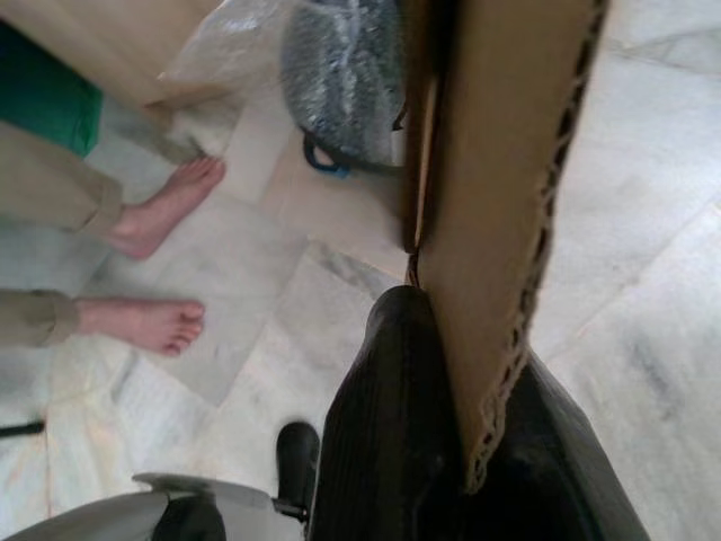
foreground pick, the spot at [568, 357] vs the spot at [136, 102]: the spot at [568, 357]
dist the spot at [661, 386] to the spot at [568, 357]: 11.5 cm
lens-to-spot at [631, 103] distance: 65.3 cm
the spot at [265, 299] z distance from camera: 74.0 cm
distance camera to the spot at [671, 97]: 64.2 cm
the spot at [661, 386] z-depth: 58.1 cm
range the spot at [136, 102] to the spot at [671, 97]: 83.8 cm
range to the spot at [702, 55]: 64.3 cm
